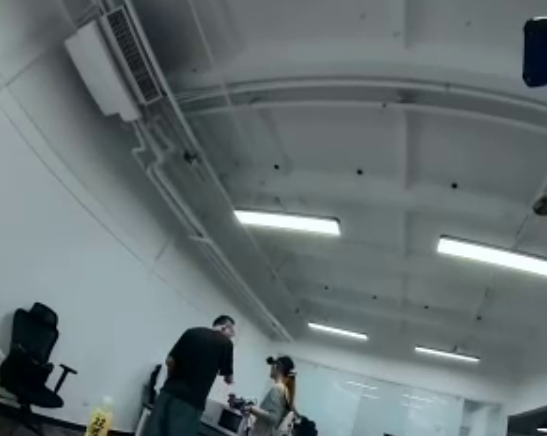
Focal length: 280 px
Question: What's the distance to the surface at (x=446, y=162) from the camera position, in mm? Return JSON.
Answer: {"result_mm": 2476}

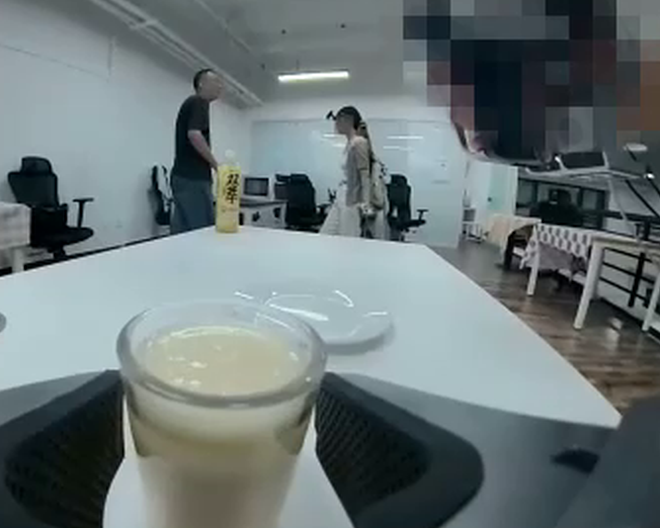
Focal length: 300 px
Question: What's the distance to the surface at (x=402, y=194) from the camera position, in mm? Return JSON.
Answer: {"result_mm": 4854}

